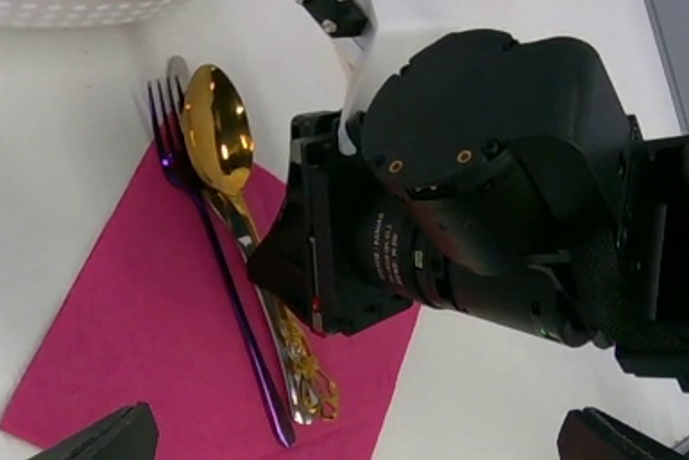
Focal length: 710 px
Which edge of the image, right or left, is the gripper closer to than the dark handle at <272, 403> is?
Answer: right
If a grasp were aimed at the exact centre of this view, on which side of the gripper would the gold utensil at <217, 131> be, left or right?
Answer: left
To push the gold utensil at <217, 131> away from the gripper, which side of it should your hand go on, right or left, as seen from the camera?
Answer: right
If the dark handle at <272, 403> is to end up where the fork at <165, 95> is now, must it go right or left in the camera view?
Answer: left
